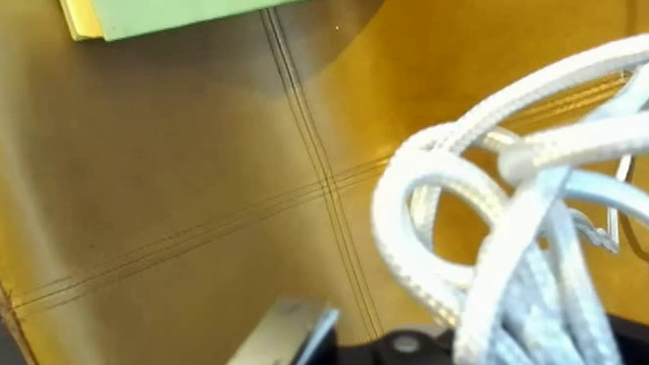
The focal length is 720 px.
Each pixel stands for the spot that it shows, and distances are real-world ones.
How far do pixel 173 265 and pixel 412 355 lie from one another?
38.2 centimetres

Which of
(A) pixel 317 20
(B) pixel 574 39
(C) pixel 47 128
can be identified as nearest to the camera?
(C) pixel 47 128

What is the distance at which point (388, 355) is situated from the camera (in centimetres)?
12.2

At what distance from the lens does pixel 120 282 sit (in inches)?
18.02

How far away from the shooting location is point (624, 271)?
521mm

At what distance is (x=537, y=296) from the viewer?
13.6 centimetres

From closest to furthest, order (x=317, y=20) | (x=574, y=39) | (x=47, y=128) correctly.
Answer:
1. (x=47, y=128)
2. (x=574, y=39)
3. (x=317, y=20)

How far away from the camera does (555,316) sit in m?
0.135

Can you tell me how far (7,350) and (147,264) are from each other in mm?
1045

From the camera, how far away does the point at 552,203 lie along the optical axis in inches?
5.41

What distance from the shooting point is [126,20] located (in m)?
0.437

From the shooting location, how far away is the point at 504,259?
133mm

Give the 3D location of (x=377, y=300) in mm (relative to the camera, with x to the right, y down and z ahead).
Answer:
(45, 100, 598)

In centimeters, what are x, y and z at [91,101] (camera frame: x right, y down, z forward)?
(-14.2, -4.9, 46.5)

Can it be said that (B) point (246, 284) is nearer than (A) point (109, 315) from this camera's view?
No

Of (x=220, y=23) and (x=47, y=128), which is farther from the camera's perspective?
(x=220, y=23)

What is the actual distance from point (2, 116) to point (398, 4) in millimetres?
297

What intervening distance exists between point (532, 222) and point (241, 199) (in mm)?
414

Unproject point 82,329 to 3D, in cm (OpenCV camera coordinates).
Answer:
(-14.2, 8.7, 43.6)

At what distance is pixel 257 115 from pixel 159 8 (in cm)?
13.5

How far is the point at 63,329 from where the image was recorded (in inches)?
16.90

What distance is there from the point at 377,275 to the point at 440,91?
161mm
